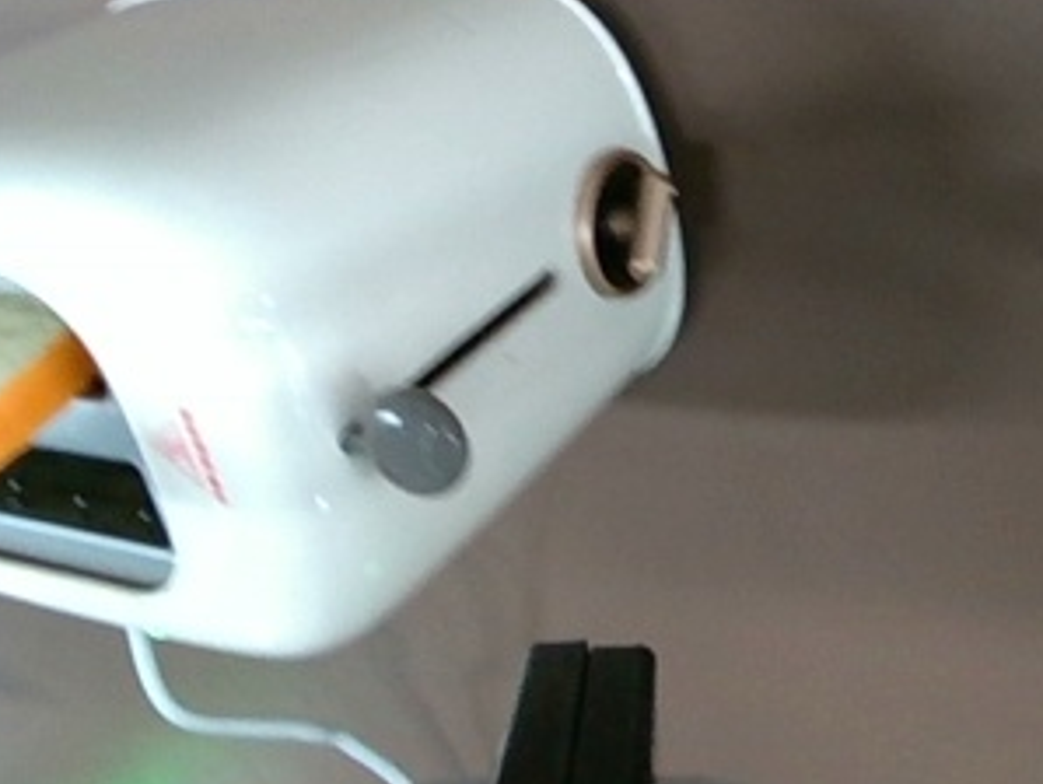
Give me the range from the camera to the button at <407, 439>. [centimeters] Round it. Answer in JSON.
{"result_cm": 27}
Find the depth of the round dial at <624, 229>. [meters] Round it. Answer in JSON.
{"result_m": 0.35}
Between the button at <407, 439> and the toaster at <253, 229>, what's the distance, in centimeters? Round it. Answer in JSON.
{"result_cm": 5}
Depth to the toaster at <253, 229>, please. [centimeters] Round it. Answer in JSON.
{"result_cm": 27}
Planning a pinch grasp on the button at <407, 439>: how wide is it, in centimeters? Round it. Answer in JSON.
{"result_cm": 2}
